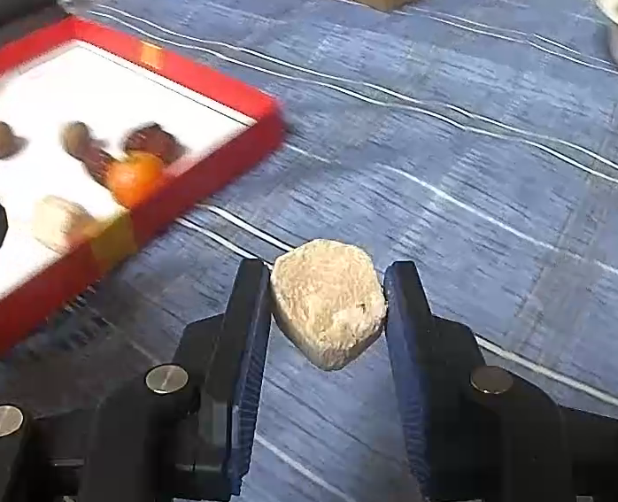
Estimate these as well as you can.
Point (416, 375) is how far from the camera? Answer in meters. 0.085
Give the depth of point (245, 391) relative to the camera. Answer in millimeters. 86
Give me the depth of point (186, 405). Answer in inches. 3.1
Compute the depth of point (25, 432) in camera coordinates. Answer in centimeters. 6.9
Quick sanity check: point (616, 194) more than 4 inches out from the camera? yes
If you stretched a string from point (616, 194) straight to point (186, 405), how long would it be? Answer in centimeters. 27.7
